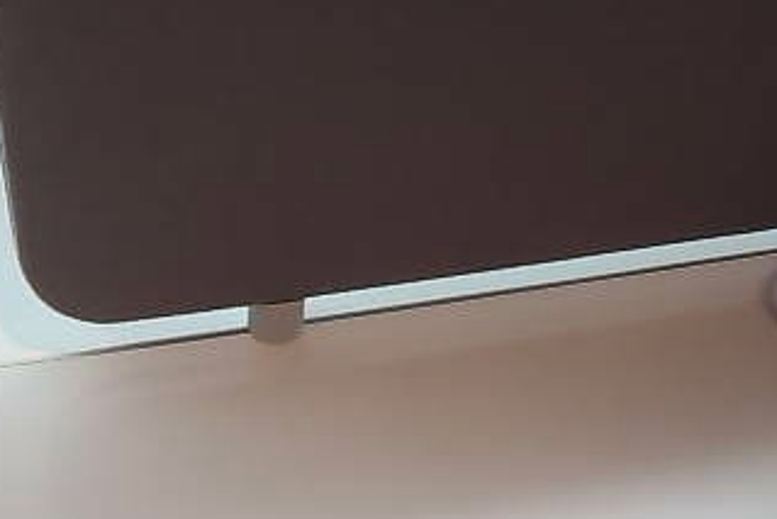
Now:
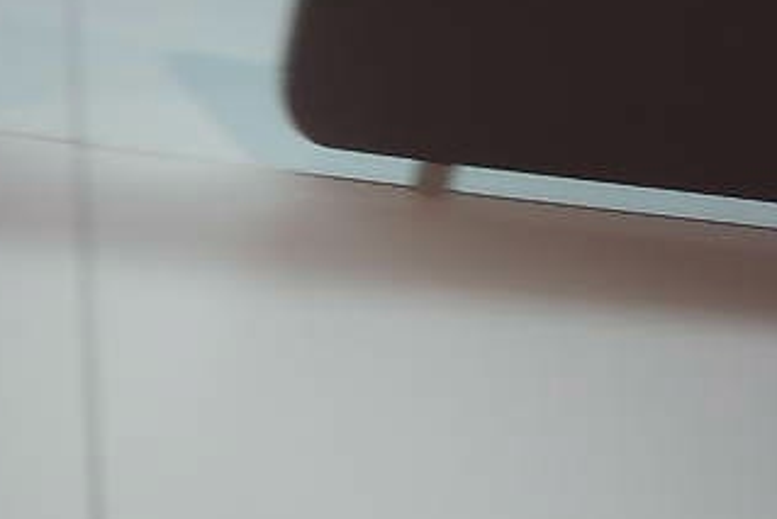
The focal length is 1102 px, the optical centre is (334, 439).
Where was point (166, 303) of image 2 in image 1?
out of view
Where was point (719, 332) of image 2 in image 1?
[697, 512]
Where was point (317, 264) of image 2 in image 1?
out of view
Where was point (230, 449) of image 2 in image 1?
out of view
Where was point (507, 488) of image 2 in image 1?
out of view
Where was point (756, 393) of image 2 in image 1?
out of view
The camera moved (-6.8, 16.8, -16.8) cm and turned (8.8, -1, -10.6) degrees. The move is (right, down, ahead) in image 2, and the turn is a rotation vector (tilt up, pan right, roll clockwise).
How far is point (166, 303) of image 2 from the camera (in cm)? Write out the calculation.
Same point in image 1: out of view, so can't triangulate
Estimated depth ≈ 47.1 cm
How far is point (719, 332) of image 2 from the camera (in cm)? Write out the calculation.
Same point in image 1: (697, 512)
Lens distortion: small
Corrected for the turn = (697, 512) rotated by (-8.8, 1, 10.6) degrees = (692, 756)
Parallax in y = 756 - 332 = 424 px
Pixels from centre = 756 - 439 = 317 px
Depth = (focal length · move down - pixels from centre · move ahead) / parallax = (1102 · 16.8 - 317 · (-16.8)) / 424 = (18513.6 - (-5325.6)) / 424 = 23839.2 / 424 = 56.2 cm
